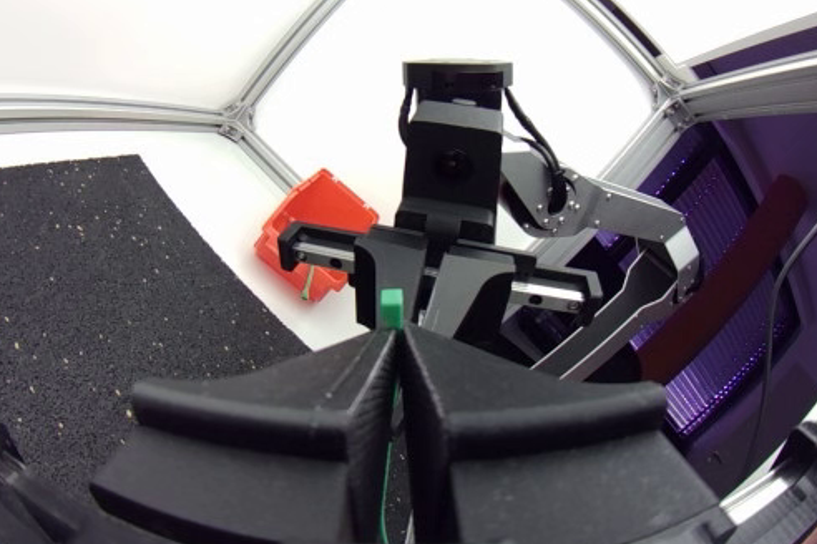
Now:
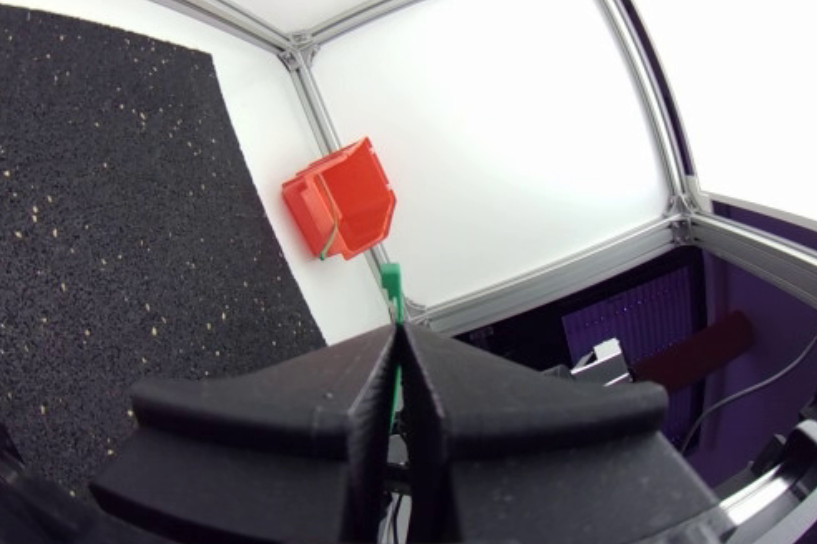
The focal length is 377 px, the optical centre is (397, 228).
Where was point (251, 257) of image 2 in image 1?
[228, 321]
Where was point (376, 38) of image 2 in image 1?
[299, 76]
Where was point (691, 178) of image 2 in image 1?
[661, 57]
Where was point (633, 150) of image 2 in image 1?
[591, 59]
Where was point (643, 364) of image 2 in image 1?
[714, 273]
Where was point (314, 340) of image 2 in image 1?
hidden
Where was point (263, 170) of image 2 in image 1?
[226, 237]
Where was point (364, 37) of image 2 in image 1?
[288, 80]
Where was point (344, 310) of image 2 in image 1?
hidden
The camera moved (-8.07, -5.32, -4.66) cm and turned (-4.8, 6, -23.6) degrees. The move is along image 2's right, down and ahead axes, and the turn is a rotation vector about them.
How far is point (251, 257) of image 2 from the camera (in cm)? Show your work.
Same point in image 1: (228, 321)
Lens distortion: too large to triangulate
Depth: about 41.5 cm
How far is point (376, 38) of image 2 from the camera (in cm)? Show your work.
Same point in image 1: (299, 76)
Lens distortion: too large to triangulate
Depth: about 78.2 cm
